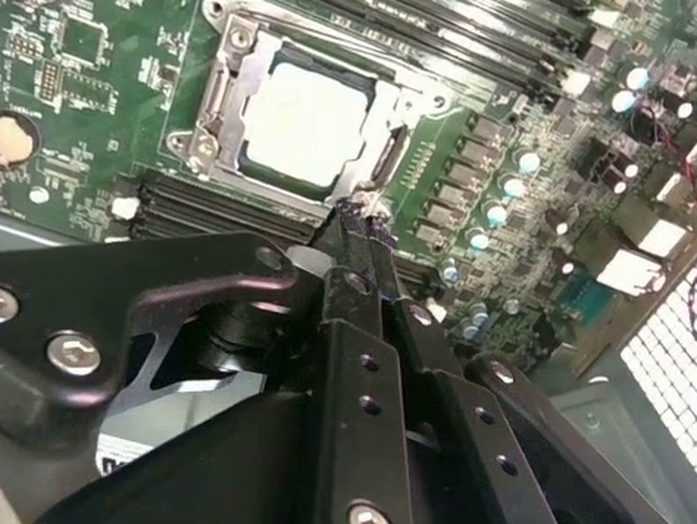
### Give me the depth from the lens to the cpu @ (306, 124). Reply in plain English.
Estimated at 23.3 centimeters.

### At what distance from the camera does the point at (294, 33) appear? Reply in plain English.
Roughly 22.0 centimeters.

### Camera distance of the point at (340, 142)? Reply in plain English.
I'd estimate 23.8 centimeters.

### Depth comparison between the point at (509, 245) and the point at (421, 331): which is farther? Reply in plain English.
That's the point at (509, 245).

